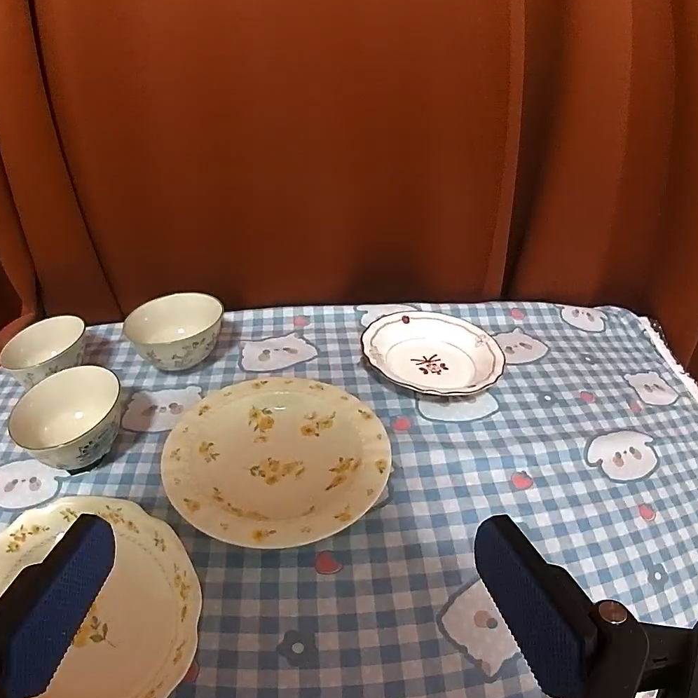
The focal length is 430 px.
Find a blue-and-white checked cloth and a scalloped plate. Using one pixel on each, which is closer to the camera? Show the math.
Blue-and-white checked cloth: at (404, 685), depth: about 24.1 cm
Scalloped plate: at (272, 460), depth: about 39.9 cm
Depths: 24.1 < 39.9
Closer: blue-and-white checked cloth
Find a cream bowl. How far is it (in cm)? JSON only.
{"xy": [66, 419], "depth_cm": 41.6}
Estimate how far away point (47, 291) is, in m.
0.561
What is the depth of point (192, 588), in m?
0.273
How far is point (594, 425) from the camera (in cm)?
41.7
